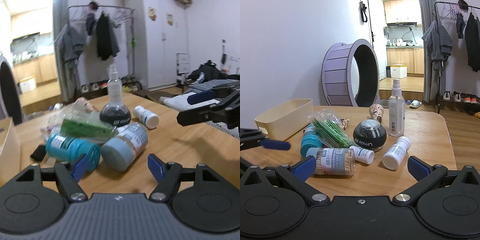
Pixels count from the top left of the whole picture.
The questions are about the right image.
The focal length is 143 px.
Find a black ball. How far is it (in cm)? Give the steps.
Position in the image: (370, 136)
Opposite edges: (354, 128), (386, 140)
Size in the image = √((386 - 354)² + (140 - 128)²) = 34 px
Real size ≈ 6.9 cm
Distance = focal length · real size / size in the image = 143 · 6.9 / 34 = 29.0 cm
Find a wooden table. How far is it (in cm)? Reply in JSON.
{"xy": [430, 149], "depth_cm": 28.1}
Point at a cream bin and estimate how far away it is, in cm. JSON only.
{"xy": [285, 120], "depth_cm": 36.4}
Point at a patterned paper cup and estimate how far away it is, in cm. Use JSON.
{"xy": [376, 112], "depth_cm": 40.8}
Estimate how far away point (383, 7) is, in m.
2.816
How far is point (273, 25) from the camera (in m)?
0.745
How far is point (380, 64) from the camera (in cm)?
290.8
